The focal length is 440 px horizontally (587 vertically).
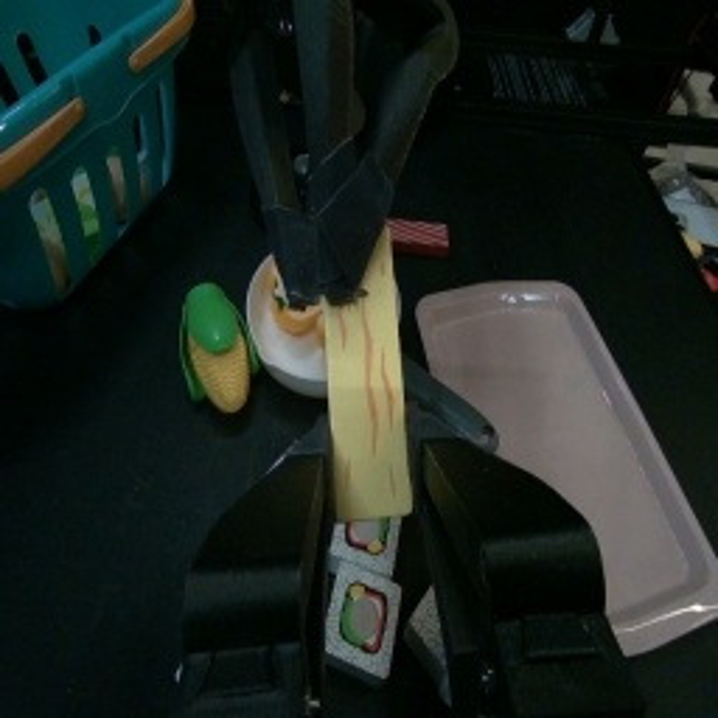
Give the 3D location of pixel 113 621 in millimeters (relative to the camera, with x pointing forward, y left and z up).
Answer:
(267, 152, -119)

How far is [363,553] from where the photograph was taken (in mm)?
274

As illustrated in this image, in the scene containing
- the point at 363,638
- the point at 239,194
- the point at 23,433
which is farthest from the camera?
the point at 239,194

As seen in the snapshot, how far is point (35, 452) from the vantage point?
12.58 inches

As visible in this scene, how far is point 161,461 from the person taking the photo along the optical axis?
1.052ft

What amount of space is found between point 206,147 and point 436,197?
27.4 centimetres

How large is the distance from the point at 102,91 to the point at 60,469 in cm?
22.4

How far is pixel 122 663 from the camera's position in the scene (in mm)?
256

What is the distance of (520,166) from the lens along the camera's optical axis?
52.6 cm

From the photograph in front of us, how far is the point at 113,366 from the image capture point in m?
0.360

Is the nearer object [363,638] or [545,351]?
[363,638]

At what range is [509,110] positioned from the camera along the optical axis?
0.571 metres

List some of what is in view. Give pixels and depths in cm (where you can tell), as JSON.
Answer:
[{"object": "toy corn cob", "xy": [214, 343], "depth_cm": 32.6}, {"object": "strip", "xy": [360, 408]}]

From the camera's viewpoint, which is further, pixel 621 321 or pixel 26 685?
pixel 621 321

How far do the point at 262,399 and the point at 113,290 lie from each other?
6.83 inches

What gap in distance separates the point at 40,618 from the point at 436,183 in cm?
45.7

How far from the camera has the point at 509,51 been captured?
646mm

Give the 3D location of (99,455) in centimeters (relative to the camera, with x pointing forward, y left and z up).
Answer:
(32.1, 19.2, -5.2)
